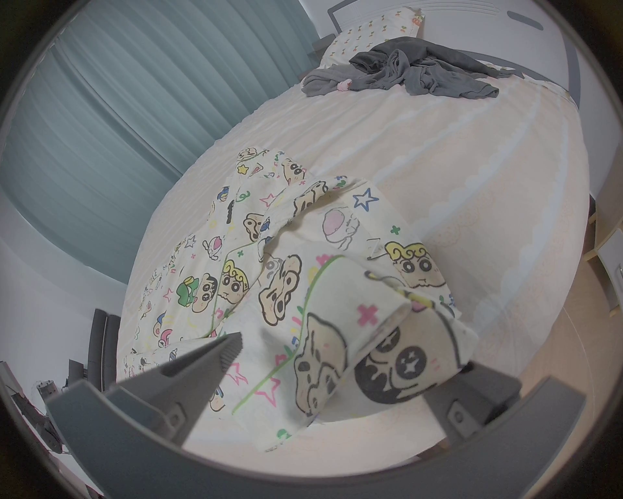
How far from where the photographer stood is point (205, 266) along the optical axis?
0.728 feet

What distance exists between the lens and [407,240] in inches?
4.53

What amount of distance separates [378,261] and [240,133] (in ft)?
2.80

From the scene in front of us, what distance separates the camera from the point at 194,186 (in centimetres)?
55.1

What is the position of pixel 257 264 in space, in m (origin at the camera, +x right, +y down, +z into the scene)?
(-0.057, 0.016, 0.173)

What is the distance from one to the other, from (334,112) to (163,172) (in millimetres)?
1513

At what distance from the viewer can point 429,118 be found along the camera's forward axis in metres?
0.17

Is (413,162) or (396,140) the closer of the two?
(413,162)

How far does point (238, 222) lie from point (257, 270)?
0.07 m

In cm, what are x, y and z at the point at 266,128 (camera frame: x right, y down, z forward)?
(-14.2, -38.1, 45.1)

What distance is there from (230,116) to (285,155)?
1.34m

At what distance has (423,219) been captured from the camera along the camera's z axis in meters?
0.12

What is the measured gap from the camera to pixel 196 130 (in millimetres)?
970

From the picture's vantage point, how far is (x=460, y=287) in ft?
0.29

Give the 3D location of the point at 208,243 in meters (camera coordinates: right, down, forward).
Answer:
(-0.165, -0.010, 0.245)

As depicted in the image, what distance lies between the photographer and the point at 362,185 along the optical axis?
6.12 inches

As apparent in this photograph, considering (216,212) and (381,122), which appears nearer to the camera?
(381,122)

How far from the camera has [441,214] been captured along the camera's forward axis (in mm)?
116

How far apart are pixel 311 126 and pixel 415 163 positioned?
250mm

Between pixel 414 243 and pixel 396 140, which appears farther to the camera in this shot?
pixel 396 140

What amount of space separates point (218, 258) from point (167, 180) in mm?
1519

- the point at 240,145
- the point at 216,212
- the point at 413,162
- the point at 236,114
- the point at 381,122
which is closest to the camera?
the point at 413,162

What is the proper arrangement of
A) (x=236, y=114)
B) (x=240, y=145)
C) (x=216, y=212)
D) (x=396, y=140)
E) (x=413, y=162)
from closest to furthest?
(x=413, y=162), (x=396, y=140), (x=216, y=212), (x=240, y=145), (x=236, y=114)
